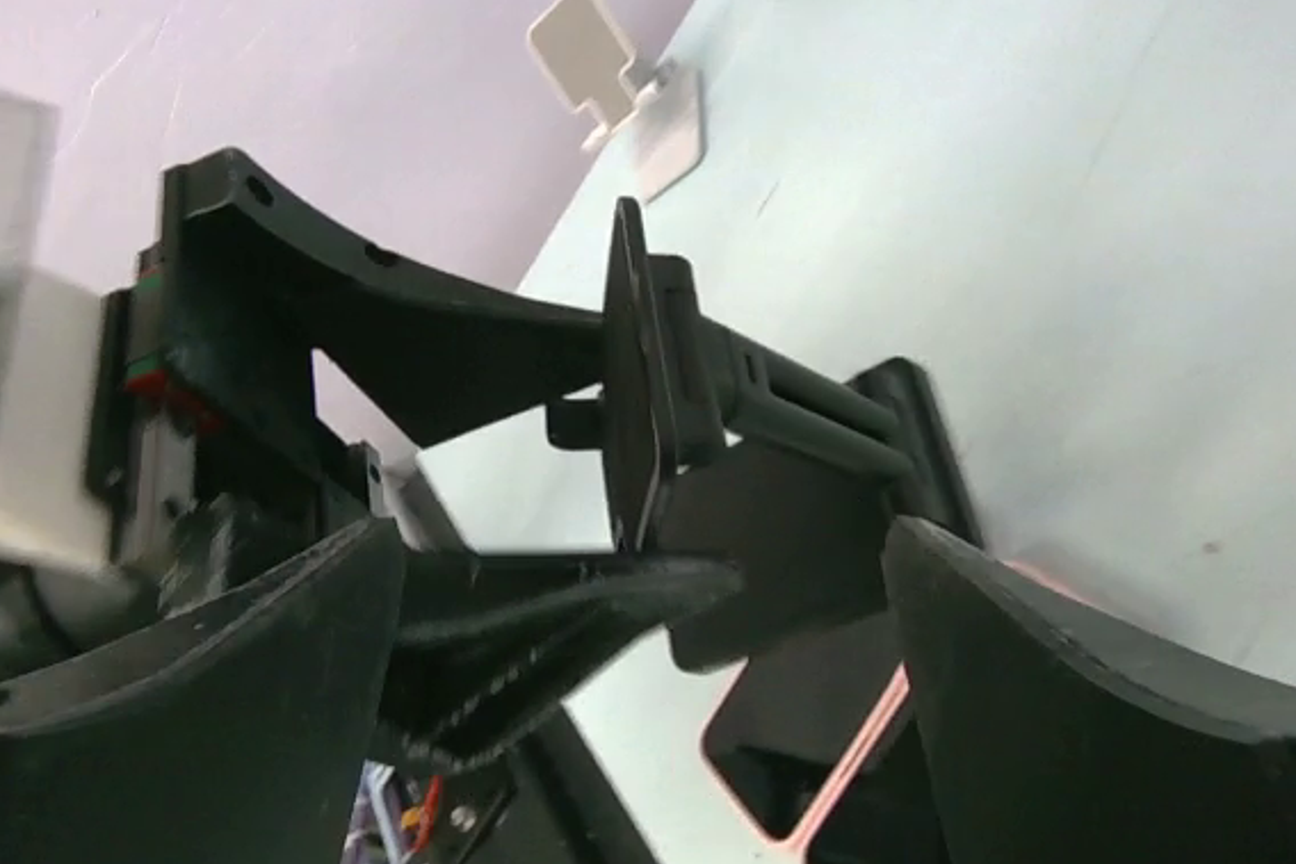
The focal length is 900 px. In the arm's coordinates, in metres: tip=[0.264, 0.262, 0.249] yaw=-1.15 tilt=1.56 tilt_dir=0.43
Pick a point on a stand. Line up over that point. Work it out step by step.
Stand: pixel (651, 372)
Where the gripper would land: (1168, 805)
Offset right in the picture ~ -0.003 m
Offset up in the picture ~ 0.042 m
Picture right, in the arm's axes = (cos(yaw), sin(yaw)) = (cos(-1.15), sin(-1.15)) = (0.408, -0.913)
Picture up, in the arm's axes = (-sin(yaw), cos(yaw)) = (0.913, 0.408)
Move = offset right * picture right + offset up * picture up = -0.003 * (0.408, -0.913) + 0.042 * (0.913, 0.408) = (0.037, 0.020) m
New position = tip + move = (0.264, 0.262) + (0.037, 0.020) = (0.301, 0.282) m
Length of the move = sqrt(0.037**2 + 0.020**2) = 0.042 m
Already lined up (within 0.02 m)? 0.042 >= 0.02, so no
